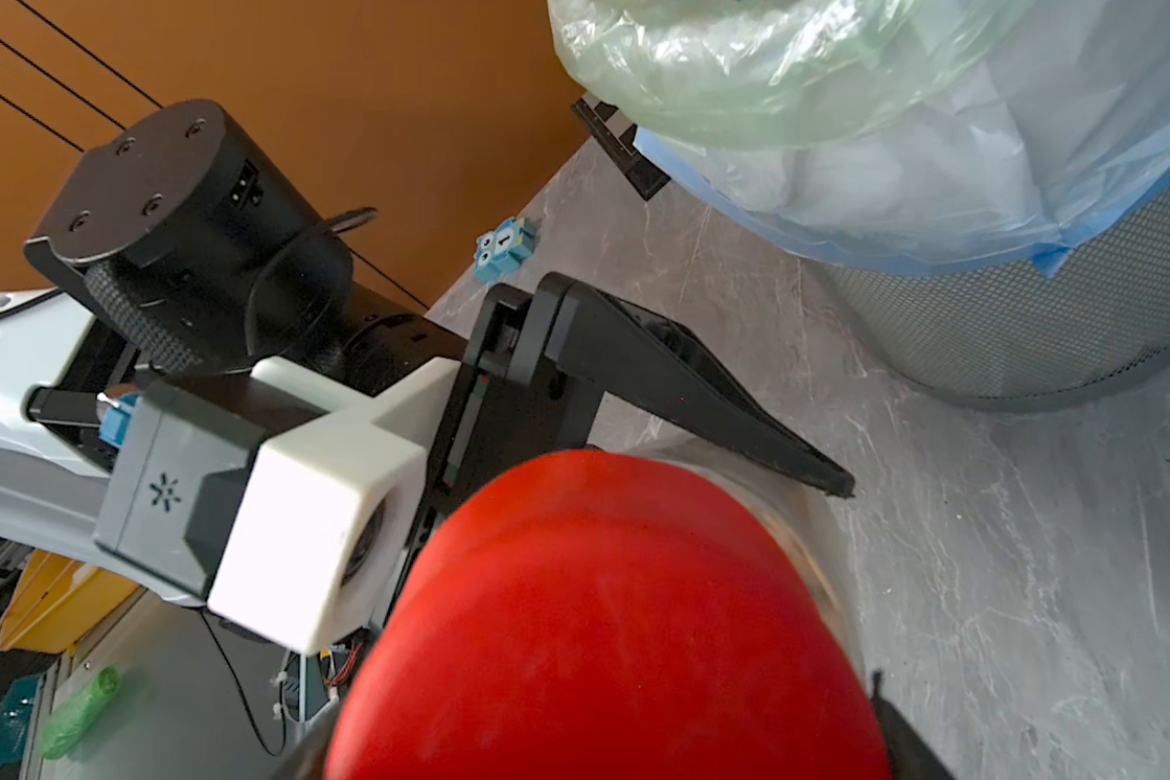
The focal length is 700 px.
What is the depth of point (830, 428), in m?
0.442
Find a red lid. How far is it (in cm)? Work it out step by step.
Position in the image: (605, 774)
Edges: (342, 716), (873, 716)
Size in pixels = 873 − 342 = 531 px
True size ≈ 5.5 cm
Distance from the camera = focal length × true size ÷ size in pixels = 700 × 5.5 ÷ 531 = 7.3 cm
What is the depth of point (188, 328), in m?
0.197
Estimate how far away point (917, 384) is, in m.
0.416
